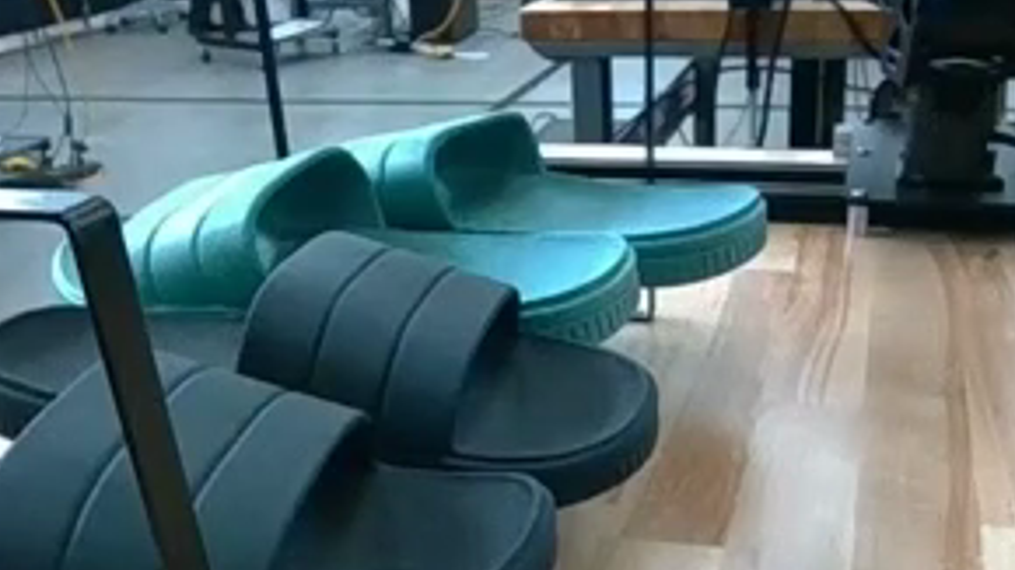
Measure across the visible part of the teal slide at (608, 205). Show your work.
Real size ~ 19.0 cm
Endpoints: (348, 145), (760, 241)
Apparent size = sqrt((760 - 348)**2 + (241 - 145)**2) = 423 px
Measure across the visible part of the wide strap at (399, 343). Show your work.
Real size ~ 6.9 cm
Endpoints: (275, 274), (467, 381)
Apparent size = sqrt((467 - 275)**2 + (381 - 274)**2) = 220 px
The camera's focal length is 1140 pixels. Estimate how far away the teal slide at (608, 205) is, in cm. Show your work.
Depth = focal length * real size / apparent size = 1140 * 19.0 / 423 = 51.2 cm
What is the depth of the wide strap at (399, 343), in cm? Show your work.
Depth = focal length * real size / apparent size = 1140 * 6.9 / 220 = 35.8 cm
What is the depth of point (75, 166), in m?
3.935
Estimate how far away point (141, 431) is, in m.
0.187
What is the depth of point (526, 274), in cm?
43.0
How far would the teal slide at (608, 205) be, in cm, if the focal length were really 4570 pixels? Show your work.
Depth = focal length * real size / apparent size = 4570 * 19.0 / 423 = 205.3 cm
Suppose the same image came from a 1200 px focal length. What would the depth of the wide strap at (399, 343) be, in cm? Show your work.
Depth = focal length * real size / apparent size = 1200 * 6.9 / 220 = 37.6 cm
